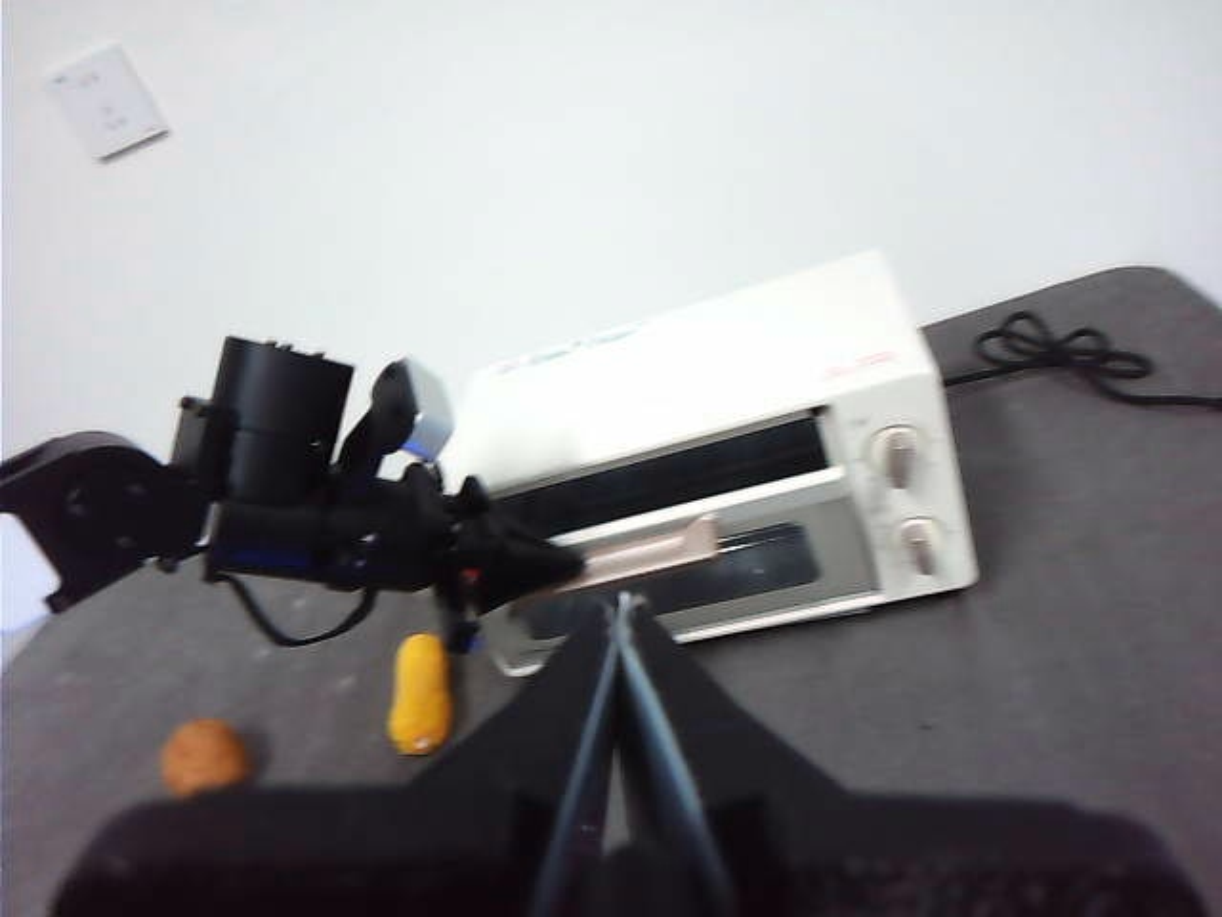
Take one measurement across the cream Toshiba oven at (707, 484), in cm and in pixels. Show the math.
Physical size ≈ 25.7 cm
Endpoints: (665, 313), (743, 628)
Size in pixels = √((743 - 665)² + (628 - 313)²) = 325 px
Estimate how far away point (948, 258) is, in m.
0.931
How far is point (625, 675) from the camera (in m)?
0.112
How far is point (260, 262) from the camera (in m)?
0.943
